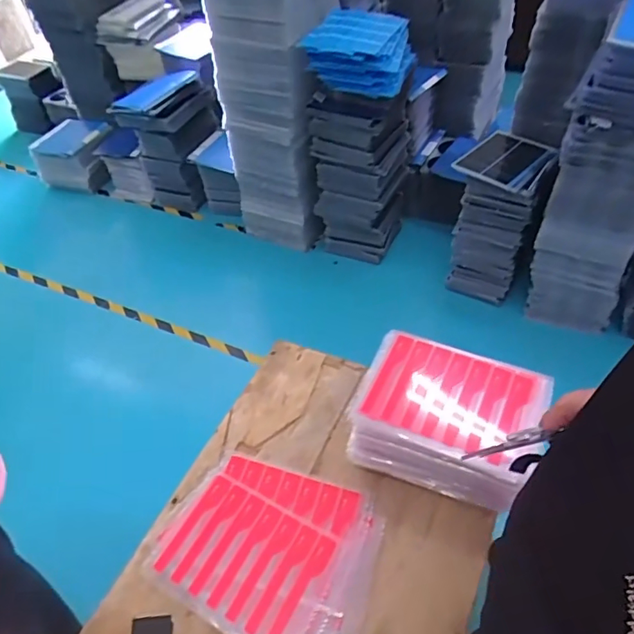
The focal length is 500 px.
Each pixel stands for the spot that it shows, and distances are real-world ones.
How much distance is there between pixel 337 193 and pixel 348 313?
676 millimetres

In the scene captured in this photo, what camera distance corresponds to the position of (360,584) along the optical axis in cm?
73.1

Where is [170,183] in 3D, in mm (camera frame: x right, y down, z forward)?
(-654, -596, 2252)

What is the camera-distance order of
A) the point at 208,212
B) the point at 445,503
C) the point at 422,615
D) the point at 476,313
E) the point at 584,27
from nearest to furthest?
the point at 422,615
the point at 445,503
the point at 584,27
the point at 476,313
the point at 208,212

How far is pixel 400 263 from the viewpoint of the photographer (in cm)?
219.5

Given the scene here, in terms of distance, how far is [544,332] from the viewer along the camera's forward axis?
5.689ft

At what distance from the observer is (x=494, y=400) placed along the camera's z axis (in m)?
0.776

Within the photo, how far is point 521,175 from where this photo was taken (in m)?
1.485

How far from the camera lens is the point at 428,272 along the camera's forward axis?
220.1 centimetres

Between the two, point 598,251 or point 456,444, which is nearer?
point 456,444

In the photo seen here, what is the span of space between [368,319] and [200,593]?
5.755 feet

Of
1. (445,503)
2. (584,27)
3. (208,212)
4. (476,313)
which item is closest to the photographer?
(445,503)

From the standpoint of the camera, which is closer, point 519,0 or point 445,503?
point 445,503

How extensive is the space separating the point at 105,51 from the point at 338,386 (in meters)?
2.203

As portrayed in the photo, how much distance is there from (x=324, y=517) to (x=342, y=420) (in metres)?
0.169

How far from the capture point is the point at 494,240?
66.19 inches

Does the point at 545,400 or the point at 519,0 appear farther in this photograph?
the point at 519,0

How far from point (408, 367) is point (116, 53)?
2.275 meters

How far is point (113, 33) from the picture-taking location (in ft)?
7.715

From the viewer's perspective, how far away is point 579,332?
5.606 feet

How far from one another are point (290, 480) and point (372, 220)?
1233 mm

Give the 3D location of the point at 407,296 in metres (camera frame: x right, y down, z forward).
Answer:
(0.409, -0.092, 2.281)

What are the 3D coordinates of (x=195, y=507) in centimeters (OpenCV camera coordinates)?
(-19.6, 30.7, 81.2)
